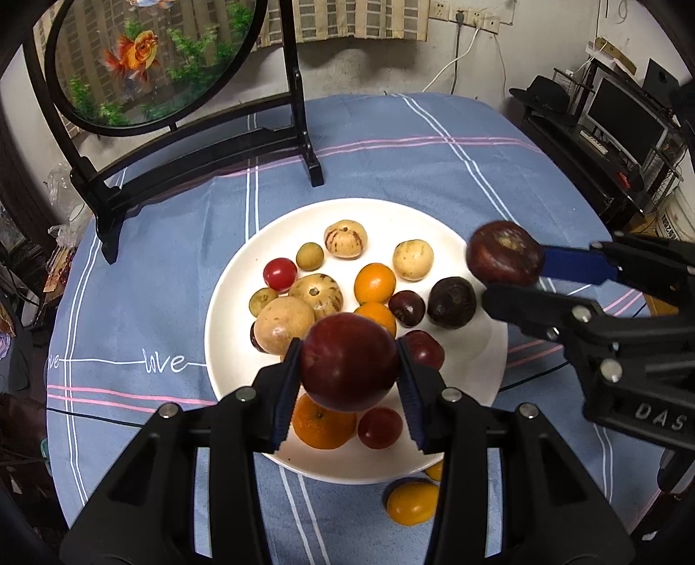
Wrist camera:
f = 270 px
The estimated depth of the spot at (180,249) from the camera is 28.0 cm.
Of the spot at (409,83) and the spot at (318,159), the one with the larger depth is the spot at (409,83).
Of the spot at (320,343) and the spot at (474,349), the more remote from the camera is the spot at (474,349).
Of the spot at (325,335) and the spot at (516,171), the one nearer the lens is the spot at (325,335).
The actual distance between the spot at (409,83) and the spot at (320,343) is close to 111.8 cm.
